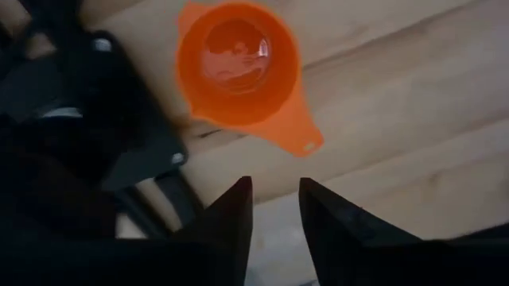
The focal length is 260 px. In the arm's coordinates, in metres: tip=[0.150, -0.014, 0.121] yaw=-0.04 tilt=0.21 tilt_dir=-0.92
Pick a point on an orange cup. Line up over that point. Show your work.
Orange cup: pixel (237, 64)
Spot straight below the gripper: (252, 108)
Error right in the picture ≈ -0.008 m
Error up in the picture ≈ 0.027 m
Picture right, in the arm's axes = (cos(yaw), sin(yaw)) = (cos(-0.04), sin(-0.04)) = (0.999, -0.040)
Picture up, in the arm's axes = (-sin(yaw), cos(yaw)) = (0.040, 0.999)
Move = error right × picture right + error up × picture up = -0.008 × (0.999, -0.040) + 0.027 × (0.040, 0.999) = (-0.007, 0.027) m
Target = tip + move = (0.150, -0.014) + (-0.007, 0.027) = (0.143, 0.013) m
Length of the move = √((-0.007)² + 0.027²) = 0.028 m
Already lined up (within 0.02 m)? 0.028 ≥ 0.02, so no
